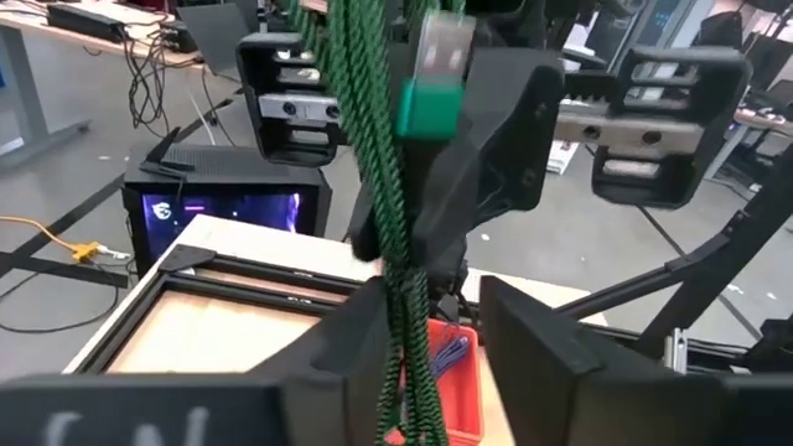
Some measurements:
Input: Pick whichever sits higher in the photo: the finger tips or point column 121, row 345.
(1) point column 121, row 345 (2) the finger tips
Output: 2
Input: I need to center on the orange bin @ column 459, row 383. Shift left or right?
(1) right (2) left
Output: 1
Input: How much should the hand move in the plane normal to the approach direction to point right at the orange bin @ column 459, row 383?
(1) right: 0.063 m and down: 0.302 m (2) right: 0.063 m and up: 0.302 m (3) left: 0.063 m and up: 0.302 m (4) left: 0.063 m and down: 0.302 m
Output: 1
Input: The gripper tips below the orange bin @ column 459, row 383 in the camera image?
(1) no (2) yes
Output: 1
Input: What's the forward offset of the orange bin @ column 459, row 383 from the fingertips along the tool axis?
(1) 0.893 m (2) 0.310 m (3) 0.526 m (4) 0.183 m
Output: 2
